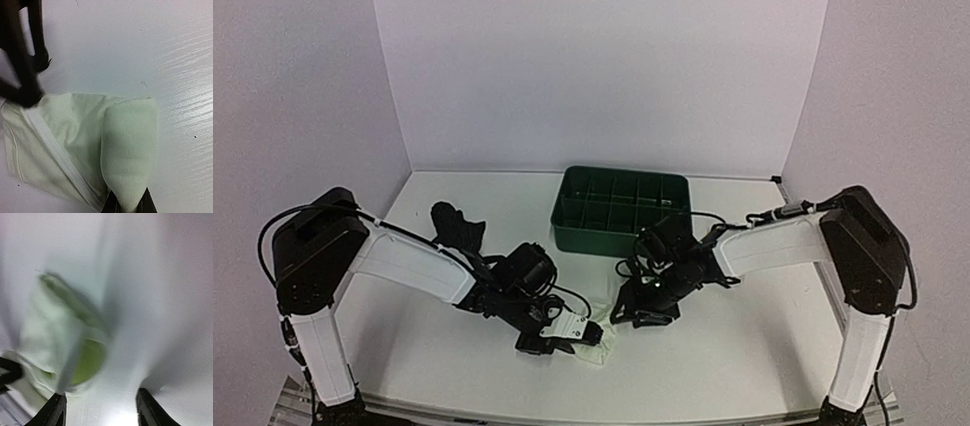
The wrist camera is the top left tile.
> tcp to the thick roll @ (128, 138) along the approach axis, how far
1.4 cm.
